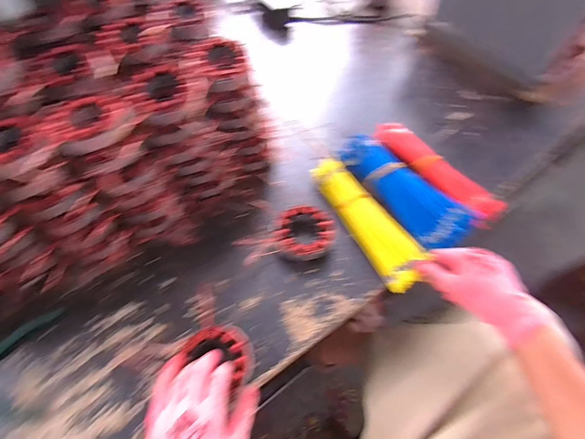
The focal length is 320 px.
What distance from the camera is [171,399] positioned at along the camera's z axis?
311 mm

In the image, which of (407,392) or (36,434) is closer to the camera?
(36,434)

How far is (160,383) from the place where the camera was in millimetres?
330

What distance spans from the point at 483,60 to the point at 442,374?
677 mm

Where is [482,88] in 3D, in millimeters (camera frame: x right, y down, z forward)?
(429, -294, 758)

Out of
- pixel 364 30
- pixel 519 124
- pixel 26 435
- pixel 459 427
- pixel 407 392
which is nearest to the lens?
pixel 26 435

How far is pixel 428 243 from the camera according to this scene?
480 millimetres

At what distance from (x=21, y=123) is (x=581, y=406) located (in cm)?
68.9

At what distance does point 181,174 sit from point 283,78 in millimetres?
552

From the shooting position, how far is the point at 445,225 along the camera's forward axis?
486 millimetres

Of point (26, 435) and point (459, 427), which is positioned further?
point (459, 427)

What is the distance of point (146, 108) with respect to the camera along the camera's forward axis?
39.7 cm

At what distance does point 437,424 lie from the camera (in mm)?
411

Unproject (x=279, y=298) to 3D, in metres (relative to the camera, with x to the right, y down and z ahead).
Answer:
(-0.019, 0.114, 0.451)

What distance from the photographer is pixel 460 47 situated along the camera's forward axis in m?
0.768

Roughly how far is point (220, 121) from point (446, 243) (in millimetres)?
374

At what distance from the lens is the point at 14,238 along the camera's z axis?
399 mm

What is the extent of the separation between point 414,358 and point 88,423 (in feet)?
1.417

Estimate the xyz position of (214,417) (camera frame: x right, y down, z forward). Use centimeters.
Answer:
(-7.6, 19.1, 29.6)

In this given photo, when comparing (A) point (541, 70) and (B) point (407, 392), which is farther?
(A) point (541, 70)

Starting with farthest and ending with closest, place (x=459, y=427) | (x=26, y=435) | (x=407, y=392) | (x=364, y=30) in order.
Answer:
(x=364, y=30), (x=407, y=392), (x=459, y=427), (x=26, y=435)

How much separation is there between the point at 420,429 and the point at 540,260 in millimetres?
1001

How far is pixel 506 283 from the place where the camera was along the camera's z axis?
378mm
